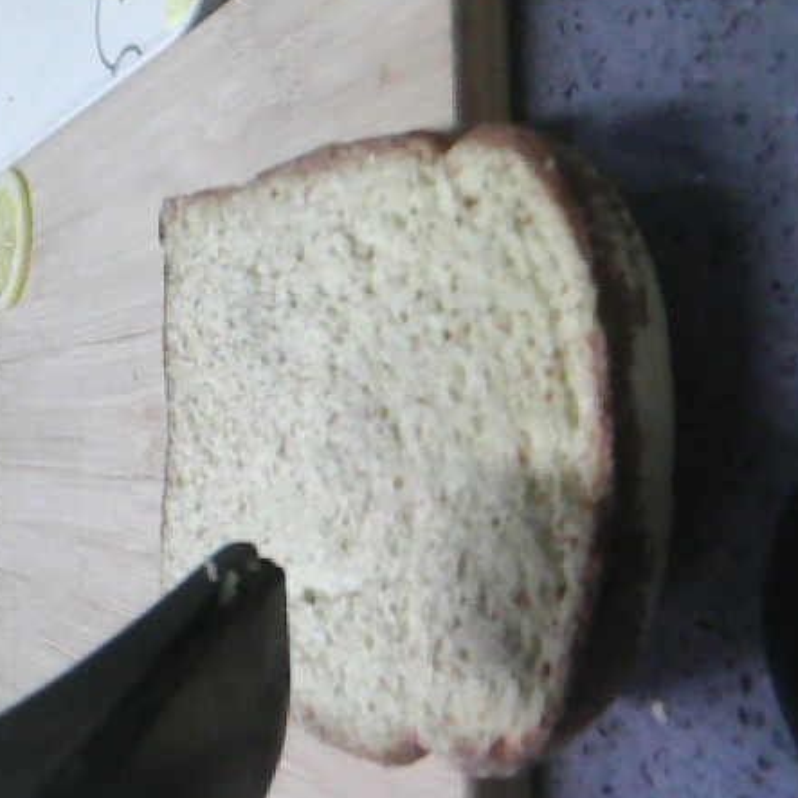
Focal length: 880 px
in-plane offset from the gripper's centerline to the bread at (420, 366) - 1.7 cm to the left, then 1.6 cm up
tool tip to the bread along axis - 4.4 cm
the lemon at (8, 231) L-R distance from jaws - 21.3 cm to the left
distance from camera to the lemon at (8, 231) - 37.7 cm
